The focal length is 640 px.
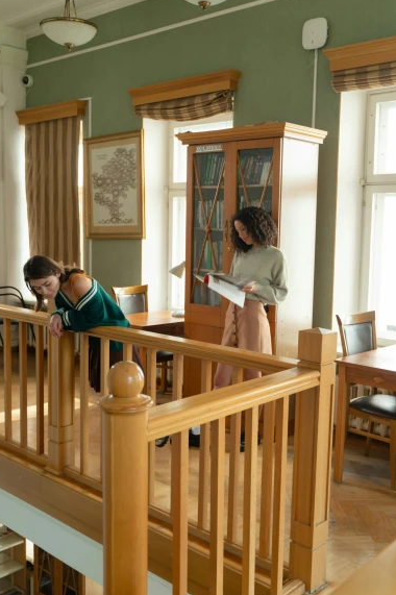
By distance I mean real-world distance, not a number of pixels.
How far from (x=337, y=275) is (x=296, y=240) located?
1.52 feet

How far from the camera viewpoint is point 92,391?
213 inches

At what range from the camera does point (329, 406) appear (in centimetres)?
227

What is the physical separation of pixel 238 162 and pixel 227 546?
108 inches

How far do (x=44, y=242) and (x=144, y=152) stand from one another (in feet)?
5.66

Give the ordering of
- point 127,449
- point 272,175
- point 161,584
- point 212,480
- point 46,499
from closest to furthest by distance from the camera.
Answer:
point 127,449
point 212,480
point 161,584
point 46,499
point 272,175

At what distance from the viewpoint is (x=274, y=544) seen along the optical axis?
2.15m

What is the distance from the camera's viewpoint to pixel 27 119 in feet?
23.2

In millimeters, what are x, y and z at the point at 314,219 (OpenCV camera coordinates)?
(832, -559, 4513)

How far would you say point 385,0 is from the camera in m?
4.15

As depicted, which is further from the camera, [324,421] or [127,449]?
[324,421]

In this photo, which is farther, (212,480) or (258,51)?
(258,51)

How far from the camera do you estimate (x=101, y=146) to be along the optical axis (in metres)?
6.31

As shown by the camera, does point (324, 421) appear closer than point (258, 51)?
Yes

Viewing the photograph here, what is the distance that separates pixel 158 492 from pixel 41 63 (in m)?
5.36

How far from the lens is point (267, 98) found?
4839 mm

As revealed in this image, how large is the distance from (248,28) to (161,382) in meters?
3.11

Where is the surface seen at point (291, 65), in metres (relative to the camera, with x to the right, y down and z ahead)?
(0.69, -1.72, 4.67)

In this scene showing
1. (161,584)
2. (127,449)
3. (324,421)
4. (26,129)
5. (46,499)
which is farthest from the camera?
(26,129)

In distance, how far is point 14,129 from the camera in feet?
23.8

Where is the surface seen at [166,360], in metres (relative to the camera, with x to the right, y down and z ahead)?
(-0.27, 0.53, 5.39)

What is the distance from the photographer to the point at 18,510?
3.47 m

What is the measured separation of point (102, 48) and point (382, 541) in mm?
5163
